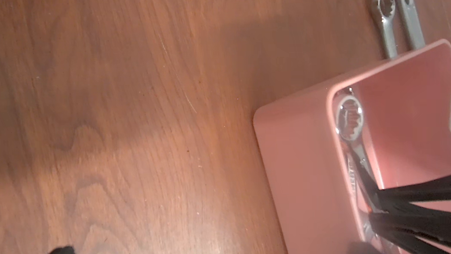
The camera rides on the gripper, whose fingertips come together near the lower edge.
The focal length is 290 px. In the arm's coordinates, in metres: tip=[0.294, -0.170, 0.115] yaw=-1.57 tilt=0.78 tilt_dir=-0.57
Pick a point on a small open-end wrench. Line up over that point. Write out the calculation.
Small open-end wrench: pixel (385, 0)
Spot straight below the gripper: (140, 194)
Error right in the picture ≈ 0.276 m
Error up in the picture ≈ 0.179 m
Picture right, in the arm's axes = (cos(yaw), sin(yaw)) = (cos(-1.57), sin(-1.57)) = (0.001, -1.000)
Picture up, in the arm's axes = (-sin(yaw), cos(yaw)) = (1.000, 0.001)
Move = error right × picture right + error up × picture up = 0.276 × (0.001, -1.000) + 0.179 × (1.000, 0.001) = (0.179, -0.276) m
Goal = tip + move = (0.294, -0.170) + (0.179, -0.276) = (0.473, -0.446) m
Distance to move = √(0.179² + (-0.276)²) = 0.329 m
Lined up before moving (within 0.02 m)? 0.329 ≥ 0.02, so no
